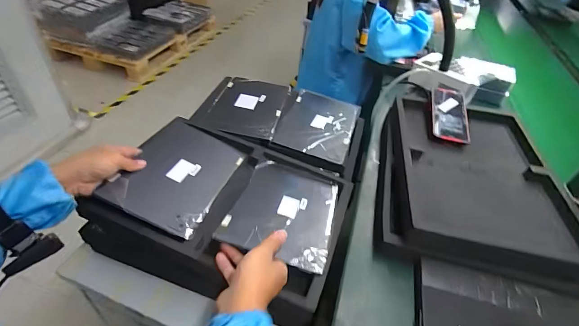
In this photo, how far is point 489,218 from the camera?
1.725ft

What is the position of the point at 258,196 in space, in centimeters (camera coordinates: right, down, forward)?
(-5.5, 6.0, 55.4)

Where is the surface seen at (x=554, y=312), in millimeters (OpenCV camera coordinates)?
(376, 212, 447)

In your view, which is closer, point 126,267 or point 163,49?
point 126,267

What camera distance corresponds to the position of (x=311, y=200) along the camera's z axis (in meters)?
0.581

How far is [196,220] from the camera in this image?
51.0 centimetres

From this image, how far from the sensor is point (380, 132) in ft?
2.407

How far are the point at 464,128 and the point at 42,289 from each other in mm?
1079

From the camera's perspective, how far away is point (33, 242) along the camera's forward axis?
17.15 inches

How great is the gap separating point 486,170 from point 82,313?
3.309 feet

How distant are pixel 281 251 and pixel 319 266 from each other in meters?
0.060

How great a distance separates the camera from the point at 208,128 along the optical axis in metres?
0.684

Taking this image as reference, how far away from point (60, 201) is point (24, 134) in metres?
1.216

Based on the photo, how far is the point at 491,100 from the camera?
2.975 ft

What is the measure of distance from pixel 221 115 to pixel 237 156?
0.482 ft

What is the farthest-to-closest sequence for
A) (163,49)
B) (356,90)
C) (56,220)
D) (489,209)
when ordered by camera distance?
(163,49) > (356,90) > (489,209) > (56,220)

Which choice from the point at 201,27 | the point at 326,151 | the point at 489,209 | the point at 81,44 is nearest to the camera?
the point at 489,209

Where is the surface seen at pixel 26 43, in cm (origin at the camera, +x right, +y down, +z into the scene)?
(-101.8, -46.3, 118.3)

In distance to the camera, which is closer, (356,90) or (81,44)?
(356,90)

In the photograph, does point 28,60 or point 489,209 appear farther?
point 28,60

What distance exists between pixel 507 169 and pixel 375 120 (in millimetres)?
290

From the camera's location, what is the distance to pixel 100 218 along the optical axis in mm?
490

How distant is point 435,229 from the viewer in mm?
480
